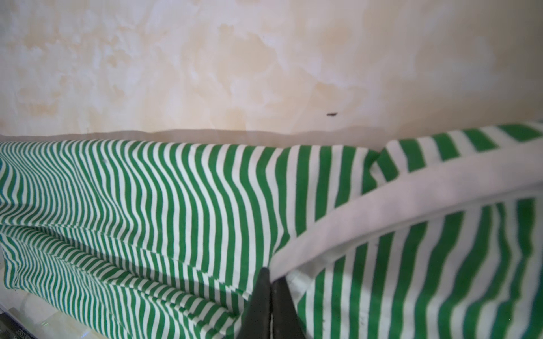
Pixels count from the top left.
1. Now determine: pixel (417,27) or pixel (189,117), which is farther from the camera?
Pixel (189,117).
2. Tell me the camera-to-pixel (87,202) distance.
16.2 cm.
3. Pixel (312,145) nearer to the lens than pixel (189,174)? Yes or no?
Yes.
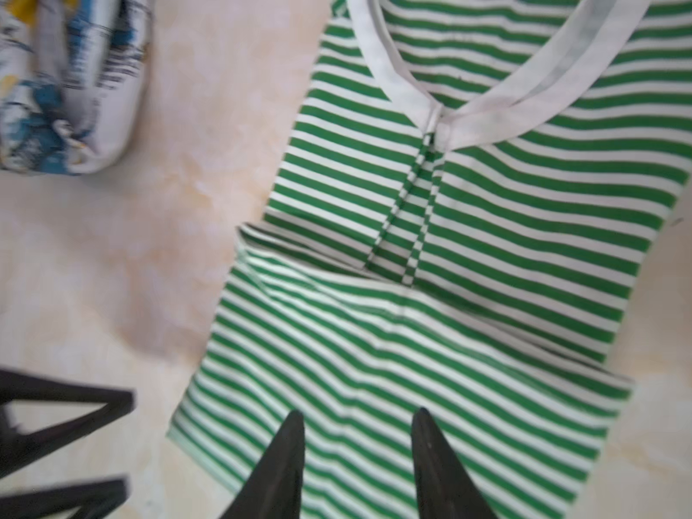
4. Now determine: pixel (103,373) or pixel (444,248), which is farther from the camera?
Pixel (103,373).
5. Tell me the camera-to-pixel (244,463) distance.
19.3 cm.
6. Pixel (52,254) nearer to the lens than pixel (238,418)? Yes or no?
No.
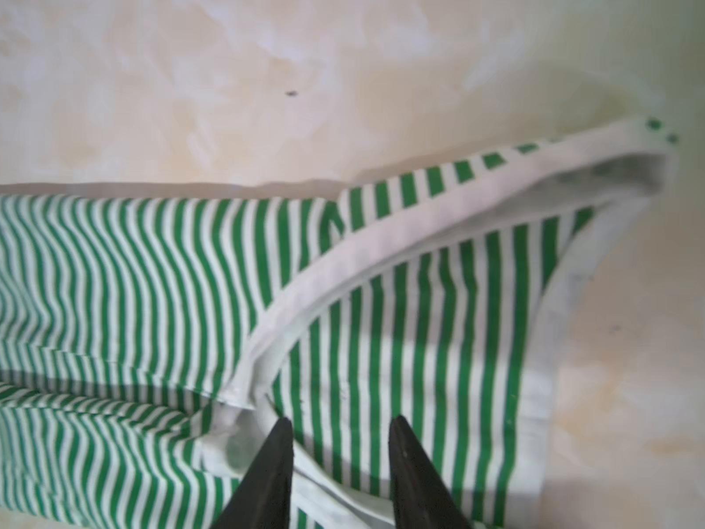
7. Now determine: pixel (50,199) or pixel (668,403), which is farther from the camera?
Pixel (50,199).
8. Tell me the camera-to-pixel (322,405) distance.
13.6 cm.
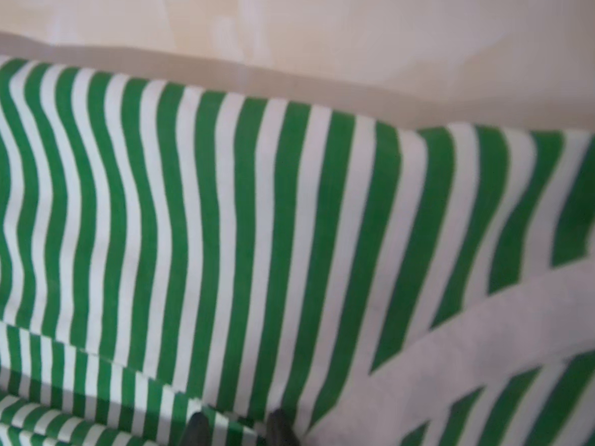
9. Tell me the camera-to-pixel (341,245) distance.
8.4 cm.
